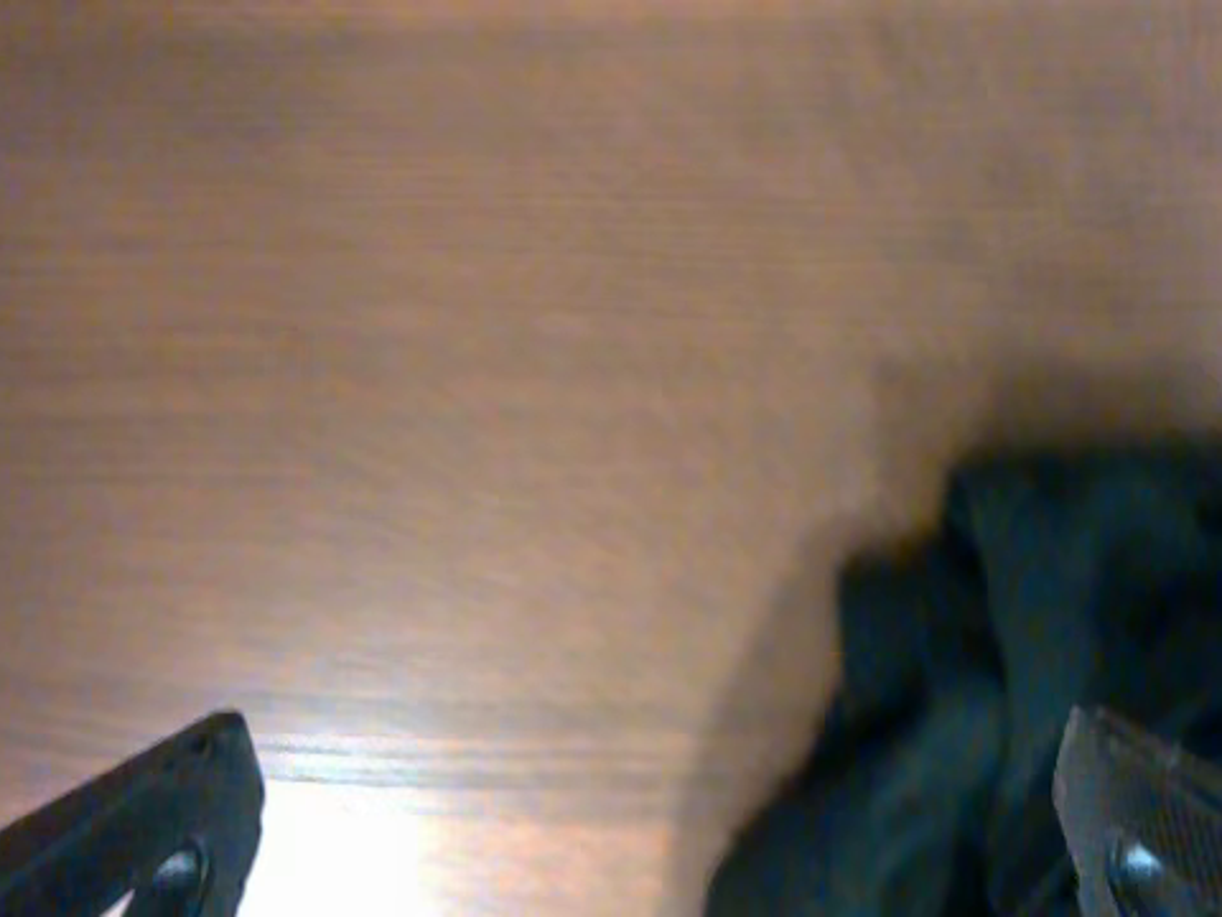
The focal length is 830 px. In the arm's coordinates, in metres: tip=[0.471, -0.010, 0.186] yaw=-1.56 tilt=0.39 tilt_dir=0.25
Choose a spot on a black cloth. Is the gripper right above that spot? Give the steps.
Black cloth: at (1218, 587)
Spot straight below the gripper: (716, 514)
Offset right in the image ≈ 0.164 m
Offset up in the image ≈ -0.021 m
Image right, in the arm's axes = (cos(yaw), sin(yaw)) = (cos(-1.56), sin(-1.56)) = (0.011, -1.000)
Image up, in the arm's axes = (-sin(yaw), cos(yaw)) = (1.000, 0.011)
Move = offset right × image right + offset up × image up = 0.164 × (0.011, -1.000) + (-0.021) × (1.000, 0.011) = (-0.019, -0.164) m
Goal = tip + move = (0.471, -0.010) + (-0.019, -0.164) = (0.452, -0.174) m
Distance to move = √((-0.019)² + (-0.164)²) = 0.165 m
Lined up (within 0.02 m)? 0.165 ≥ 0.02, so no
